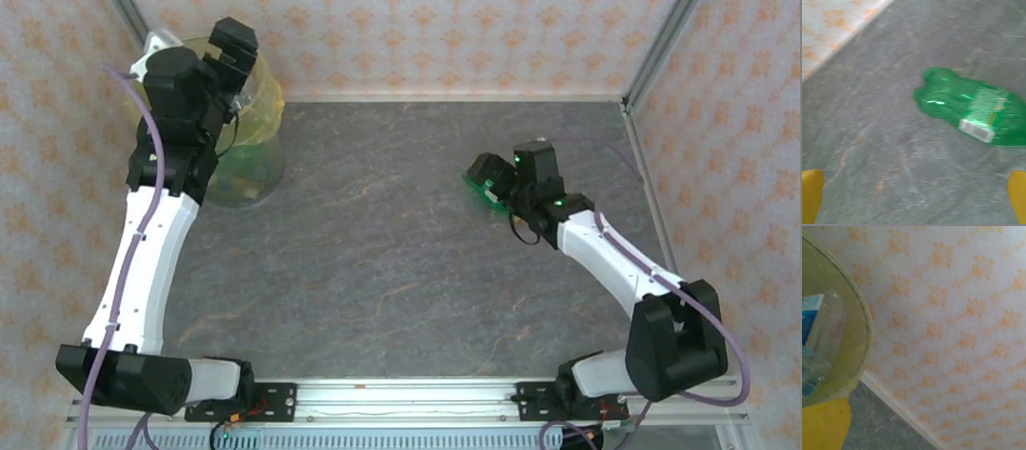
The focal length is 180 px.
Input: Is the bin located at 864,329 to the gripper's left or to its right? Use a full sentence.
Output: From the hand's current position, the bin located at 864,329 is to the left.
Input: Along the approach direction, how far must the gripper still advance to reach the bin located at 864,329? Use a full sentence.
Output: The bin located at 864,329 lies ahead of the gripper tips, along the gripper axis, by 19.9 centimeters.
